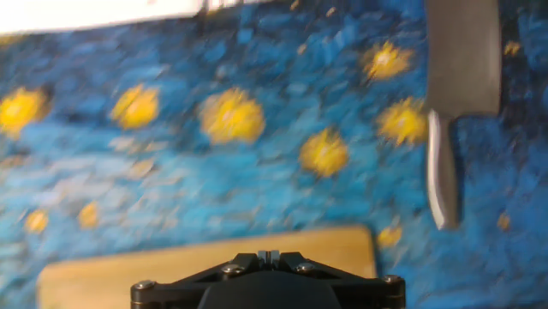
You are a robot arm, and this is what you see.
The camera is 41.5 centimetres above the table.
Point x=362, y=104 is 0.0 centimetres above the table.
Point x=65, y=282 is 1.5 centimetres above the table.
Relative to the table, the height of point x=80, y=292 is 1.5 centimetres.
